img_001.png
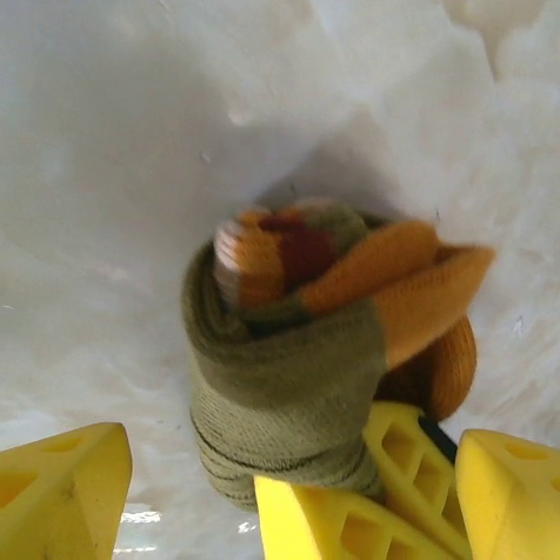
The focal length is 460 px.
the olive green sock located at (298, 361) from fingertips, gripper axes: 0.1 centimetres to the right, 1.6 centimetres up, 0.8 centimetres forward
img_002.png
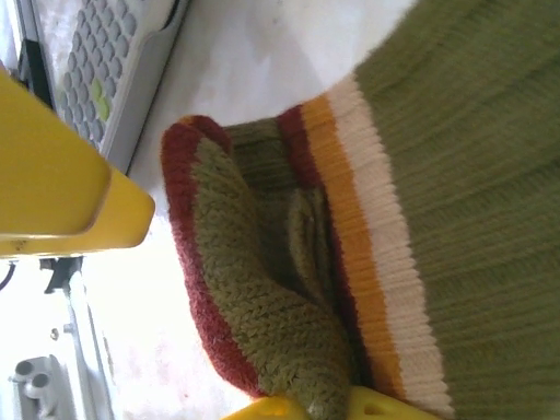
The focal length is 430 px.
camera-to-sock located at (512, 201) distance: 6.8 centimetres
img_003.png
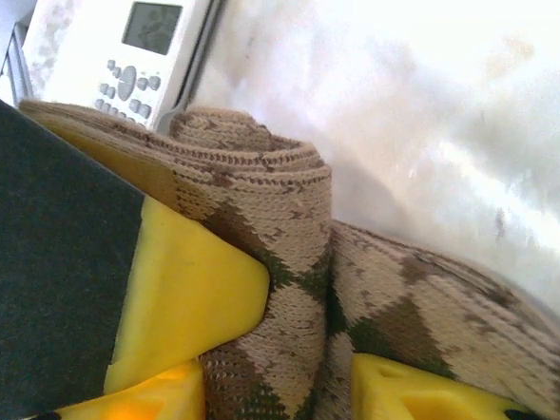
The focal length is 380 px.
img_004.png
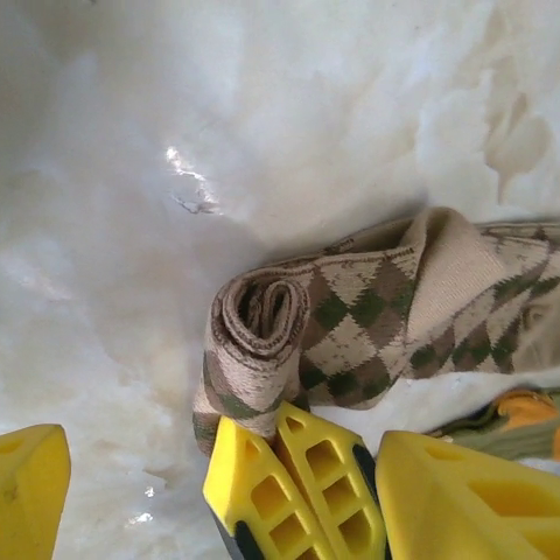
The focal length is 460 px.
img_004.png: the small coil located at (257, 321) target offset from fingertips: 0.9 centimetres to the right, 0.5 centimetres up, 4.4 centimetres forward
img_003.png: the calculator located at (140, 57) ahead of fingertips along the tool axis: 14.2 centimetres
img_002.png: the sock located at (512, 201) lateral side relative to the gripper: right
